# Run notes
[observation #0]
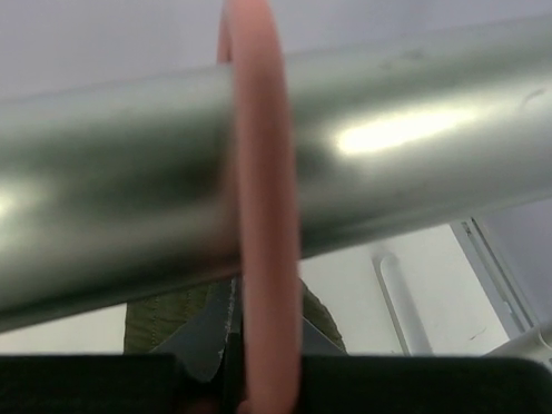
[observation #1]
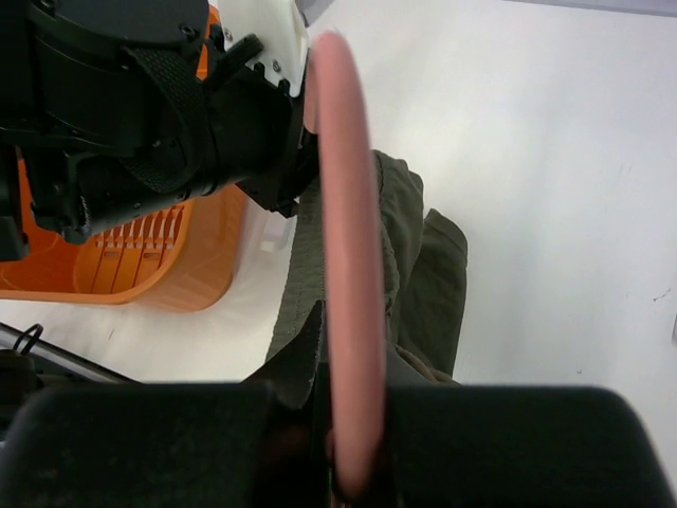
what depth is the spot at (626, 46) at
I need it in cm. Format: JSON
{"answer_cm": 57.0}
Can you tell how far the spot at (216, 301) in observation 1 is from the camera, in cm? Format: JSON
{"answer_cm": 54.5}
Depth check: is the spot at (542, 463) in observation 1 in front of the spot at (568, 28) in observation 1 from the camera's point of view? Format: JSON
{"answer": true}
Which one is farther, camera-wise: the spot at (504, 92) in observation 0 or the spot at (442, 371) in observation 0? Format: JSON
{"answer": "spot at (504, 92) in observation 0"}
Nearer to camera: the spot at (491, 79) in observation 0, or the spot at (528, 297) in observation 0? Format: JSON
{"answer": "spot at (491, 79) in observation 0"}
